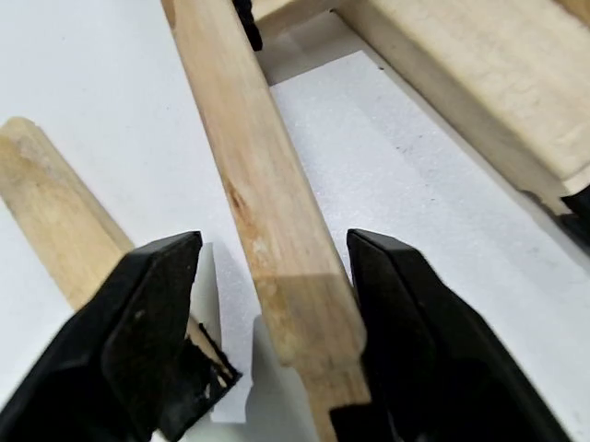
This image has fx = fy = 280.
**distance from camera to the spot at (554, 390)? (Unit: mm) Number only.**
82

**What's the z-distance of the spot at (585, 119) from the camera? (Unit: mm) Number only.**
76

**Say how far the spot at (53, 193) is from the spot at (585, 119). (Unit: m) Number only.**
0.181

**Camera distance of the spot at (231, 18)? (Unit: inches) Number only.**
3.9

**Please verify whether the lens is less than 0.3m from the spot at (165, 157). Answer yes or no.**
yes

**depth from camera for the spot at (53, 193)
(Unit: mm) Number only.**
112

